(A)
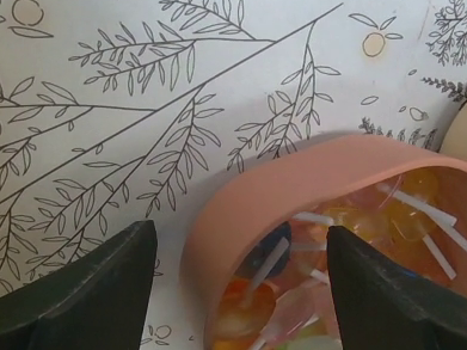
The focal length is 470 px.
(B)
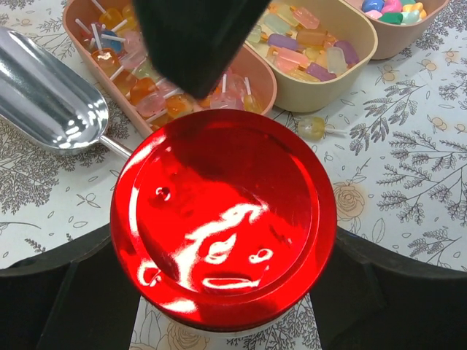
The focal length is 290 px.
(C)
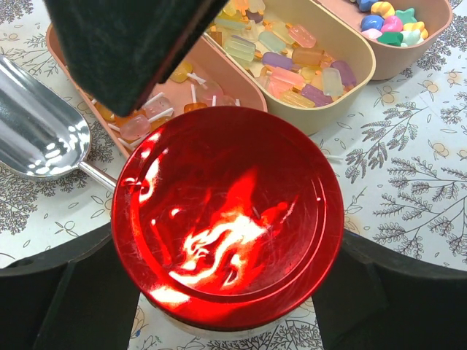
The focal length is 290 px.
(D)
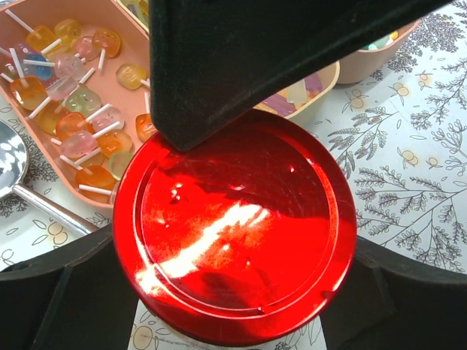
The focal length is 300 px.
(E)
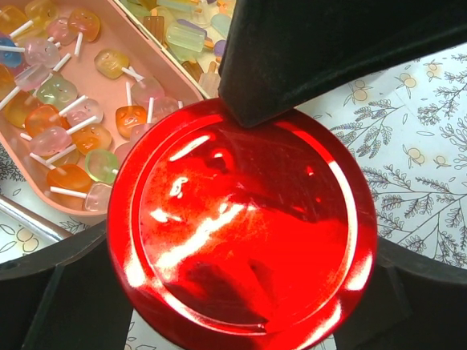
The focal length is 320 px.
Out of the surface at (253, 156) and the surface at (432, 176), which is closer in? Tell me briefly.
The surface at (253, 156).
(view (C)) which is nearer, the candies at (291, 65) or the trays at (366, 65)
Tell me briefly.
The closer one is the trays.
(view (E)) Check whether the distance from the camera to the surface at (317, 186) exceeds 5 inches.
no
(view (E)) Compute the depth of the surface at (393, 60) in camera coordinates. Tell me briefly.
Approximately 2.4 inches.
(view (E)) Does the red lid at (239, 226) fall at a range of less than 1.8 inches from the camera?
no
